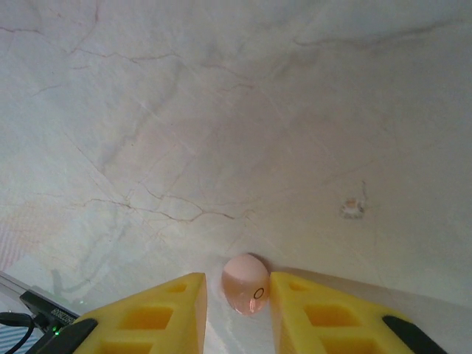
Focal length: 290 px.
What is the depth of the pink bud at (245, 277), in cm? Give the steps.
Actual size ≈ 2.0 cm
Edges: (245, 254), (245, 314)
Size in the image = 314 - 254 = 60 px
Depth = focal length * actual size / size in the image = 290 * 2.0 / 60 = 9.7 cm
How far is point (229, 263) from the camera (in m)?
0.10
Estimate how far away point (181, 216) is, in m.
0.11
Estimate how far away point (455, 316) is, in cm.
7.2
